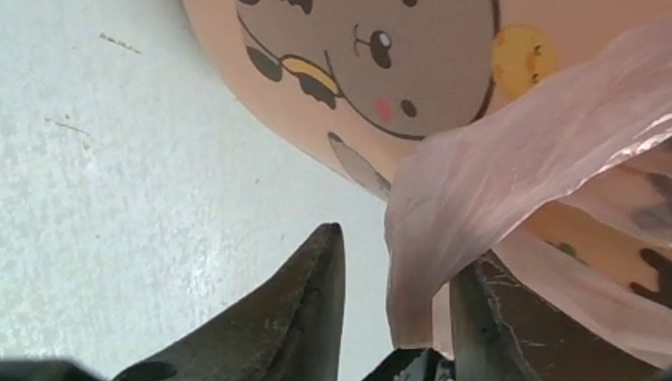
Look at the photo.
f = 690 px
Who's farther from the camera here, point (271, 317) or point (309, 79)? Point (309, 79)
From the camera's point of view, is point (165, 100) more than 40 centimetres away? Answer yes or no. No
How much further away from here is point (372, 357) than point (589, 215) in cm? 34.3 centimetres
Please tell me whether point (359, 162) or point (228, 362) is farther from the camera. Point (359, 162)
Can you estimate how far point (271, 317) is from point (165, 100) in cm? 15.2 centimetres
